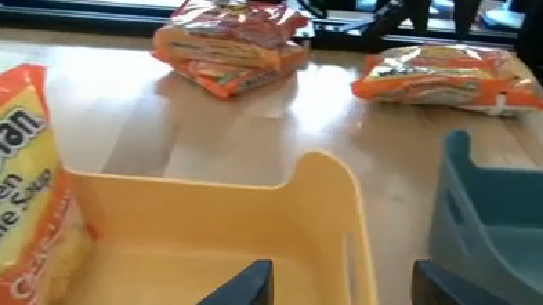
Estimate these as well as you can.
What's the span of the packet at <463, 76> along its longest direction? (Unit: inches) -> 7.2 in
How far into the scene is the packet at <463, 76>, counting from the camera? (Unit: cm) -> 43.3 cm
